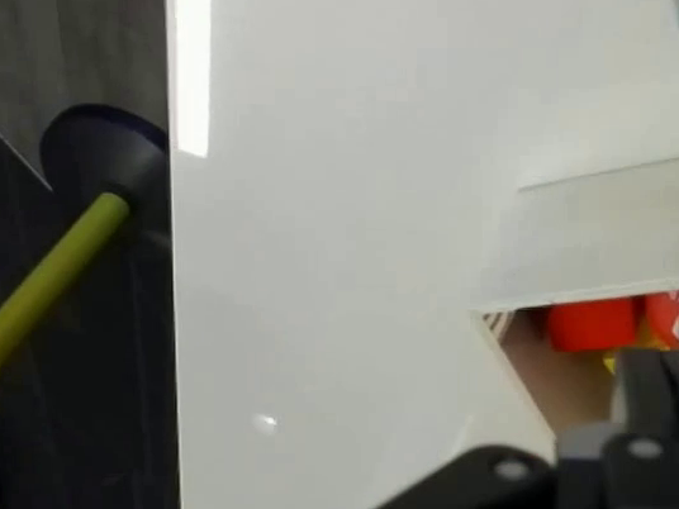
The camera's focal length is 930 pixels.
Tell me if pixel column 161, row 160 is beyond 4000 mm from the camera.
no
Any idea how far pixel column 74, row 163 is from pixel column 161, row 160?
223 mm
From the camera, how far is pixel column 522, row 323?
314 mm
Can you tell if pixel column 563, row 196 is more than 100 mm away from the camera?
yes
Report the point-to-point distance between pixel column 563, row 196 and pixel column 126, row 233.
1756 mm
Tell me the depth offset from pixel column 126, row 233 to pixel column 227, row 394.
-1478 mm
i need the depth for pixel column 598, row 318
303 mm
